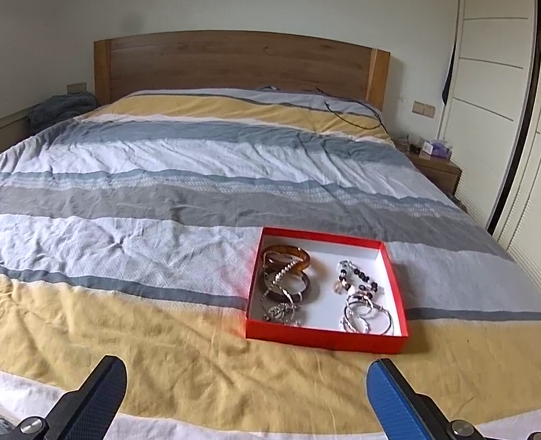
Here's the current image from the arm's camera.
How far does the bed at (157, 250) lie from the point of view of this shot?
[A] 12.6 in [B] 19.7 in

B

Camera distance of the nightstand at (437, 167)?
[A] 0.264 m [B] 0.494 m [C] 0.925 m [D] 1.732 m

D

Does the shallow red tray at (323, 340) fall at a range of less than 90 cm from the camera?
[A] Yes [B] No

A

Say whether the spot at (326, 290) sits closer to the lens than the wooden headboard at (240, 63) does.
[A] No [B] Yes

B

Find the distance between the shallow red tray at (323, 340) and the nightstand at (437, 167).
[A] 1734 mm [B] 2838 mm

A

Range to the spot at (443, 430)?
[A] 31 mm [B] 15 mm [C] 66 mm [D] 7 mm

C

